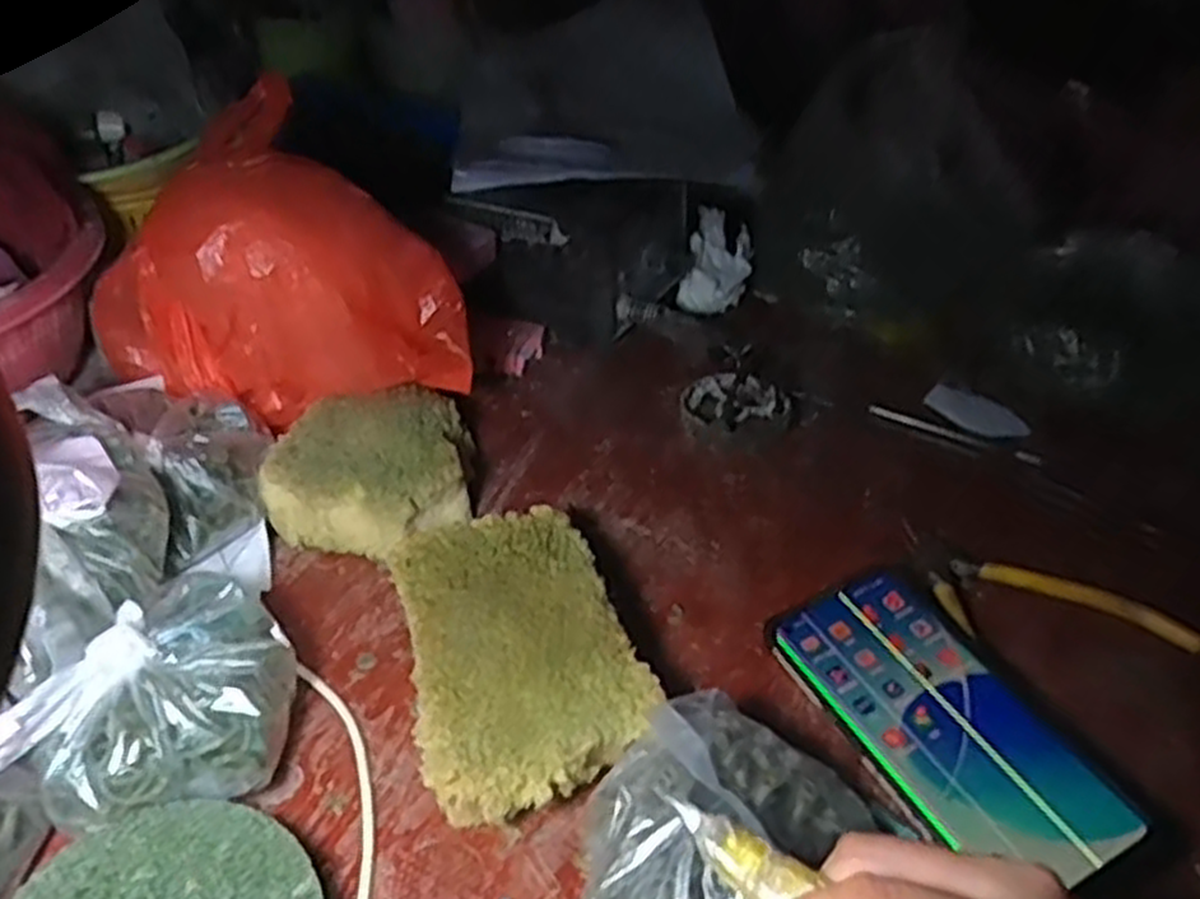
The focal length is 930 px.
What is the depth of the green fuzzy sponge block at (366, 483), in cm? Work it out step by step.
Endpoints: (257, 476), (467, 475)
Real span ≈ 11.3 cm
Span in the image = √((467 − 257)² + (476 − 475)²) = 210 px
Distance from the camera = focal length × real span ÷ span in the image = 930 × 11.3 ÷ 210 = 50.0 cm
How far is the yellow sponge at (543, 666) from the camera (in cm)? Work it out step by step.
Endpoints: (461, 522), (570, 796)
Real span ≈ 13.0 cm
Span in the image = √((570 − 461)² + (796 − 522)²) = 295 px
Distance from the camera = focal length × real span ÷ span in the image = 930 × 13.0 ÷ 295 = 41.0 cm
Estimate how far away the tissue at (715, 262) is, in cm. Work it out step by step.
Endpoints: (723, 211), (699, 314)
Real span ≈ 8.0 cm
Span in the image = √((723 − 699)² + (314 − 211)²) = 106 px
Distance from the camera = focal length × real span ÷ span in the image = 930 × 8.0 ÷ 106 = 70.2 cm
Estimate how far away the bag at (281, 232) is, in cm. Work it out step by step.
Endpoints: (218, 116), (467, 393)
Real span ≈ 19.8 cm
Span in the image = √((467 − 218)² + (393 − 116)²) = 372 px
Distance from the camera = focal length × real span ÷ span in the image = 930 × 19.8 ÷ 372 = 49.5 cm
